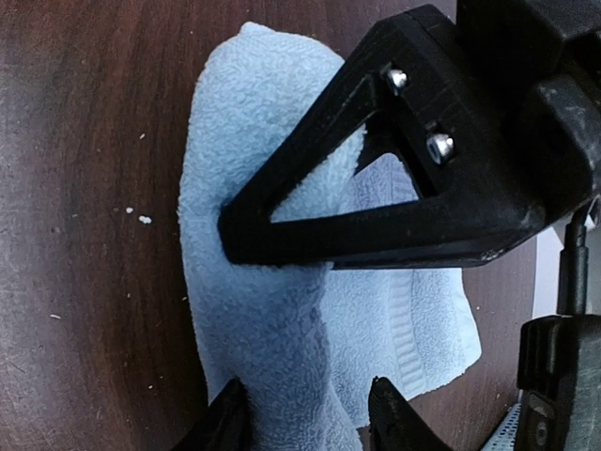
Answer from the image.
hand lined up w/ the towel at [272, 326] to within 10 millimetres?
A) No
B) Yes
A
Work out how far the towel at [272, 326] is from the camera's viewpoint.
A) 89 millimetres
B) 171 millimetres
A
